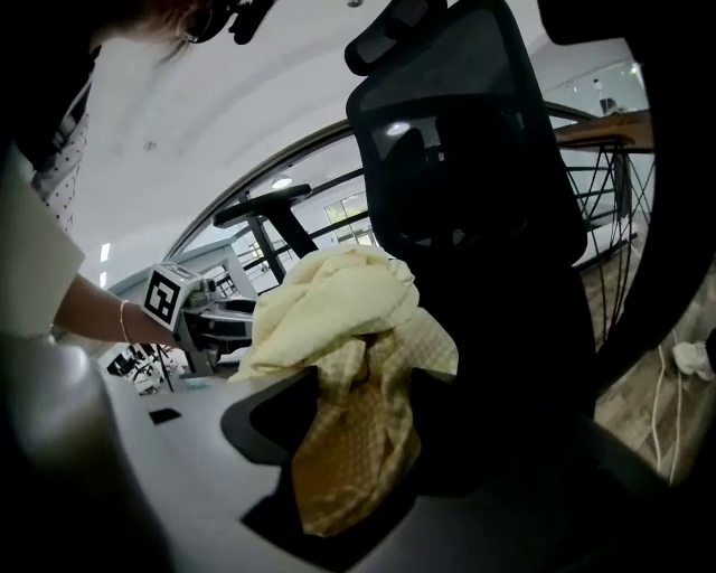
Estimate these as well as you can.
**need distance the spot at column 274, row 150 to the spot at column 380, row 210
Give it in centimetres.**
528.3 centimetres

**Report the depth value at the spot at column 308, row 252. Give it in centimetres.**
43.0 centimetres

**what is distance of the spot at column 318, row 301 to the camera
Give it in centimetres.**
10.1 centimetres

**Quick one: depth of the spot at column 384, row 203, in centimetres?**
42.8 centimetres

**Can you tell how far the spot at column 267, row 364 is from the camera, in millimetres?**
85 millimetres

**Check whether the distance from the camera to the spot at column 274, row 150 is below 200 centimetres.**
nope

